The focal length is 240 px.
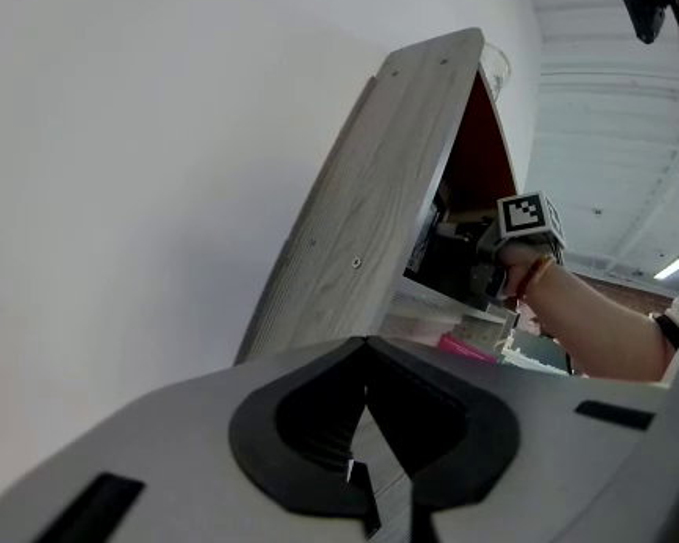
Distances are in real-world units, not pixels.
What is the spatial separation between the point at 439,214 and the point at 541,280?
21.0 cm

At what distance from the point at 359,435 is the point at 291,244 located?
447mm

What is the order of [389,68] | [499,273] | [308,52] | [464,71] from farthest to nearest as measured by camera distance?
[499,273] > [389,68] > [308,52] > [464,71]

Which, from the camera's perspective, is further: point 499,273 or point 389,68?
point 499,273

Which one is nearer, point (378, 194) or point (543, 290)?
point (378, 194)

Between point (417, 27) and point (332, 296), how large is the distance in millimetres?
408

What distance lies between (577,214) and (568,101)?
2.177m

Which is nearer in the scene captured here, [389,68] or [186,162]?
[186,162]

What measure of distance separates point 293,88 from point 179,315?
239mm

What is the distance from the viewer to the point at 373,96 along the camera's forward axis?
0.220 metres

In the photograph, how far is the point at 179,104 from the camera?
0.141m

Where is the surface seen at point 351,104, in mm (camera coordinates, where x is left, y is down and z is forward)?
(-10, -189, 228)

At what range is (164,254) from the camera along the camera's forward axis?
179 millimetres

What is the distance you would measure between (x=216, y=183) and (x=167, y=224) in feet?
0.173

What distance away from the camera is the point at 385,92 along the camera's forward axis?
0.676ft

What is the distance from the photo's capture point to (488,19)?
33.7 centimetres

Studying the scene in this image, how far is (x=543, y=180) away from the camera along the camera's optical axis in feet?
7.554

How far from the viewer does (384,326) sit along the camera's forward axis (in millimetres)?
415

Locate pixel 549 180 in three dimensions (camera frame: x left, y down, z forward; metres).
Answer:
(-2.712, -1.077, 2.232)

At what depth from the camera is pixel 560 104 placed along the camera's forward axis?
1.219 metres

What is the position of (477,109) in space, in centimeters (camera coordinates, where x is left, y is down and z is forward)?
(-14.7, -17.1, 19.1)

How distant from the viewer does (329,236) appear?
205 mm

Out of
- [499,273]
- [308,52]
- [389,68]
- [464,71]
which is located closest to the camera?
[464,71]
